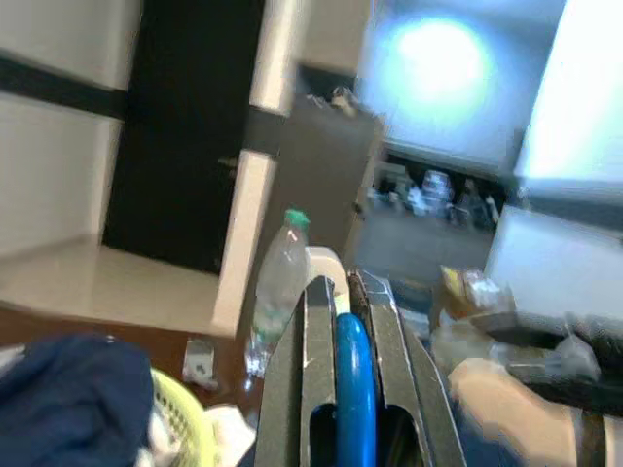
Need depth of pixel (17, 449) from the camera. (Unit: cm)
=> Roughly 30.1 cm from the viewpoint.
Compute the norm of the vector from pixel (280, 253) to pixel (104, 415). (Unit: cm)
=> That's roughly 31.9 cm.
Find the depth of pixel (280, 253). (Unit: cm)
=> 60.5 cm from the camera.
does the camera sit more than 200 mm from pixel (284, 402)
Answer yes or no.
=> no
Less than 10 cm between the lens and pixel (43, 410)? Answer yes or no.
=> no
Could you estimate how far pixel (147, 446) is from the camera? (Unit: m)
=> Its depth is about 0.359 m.
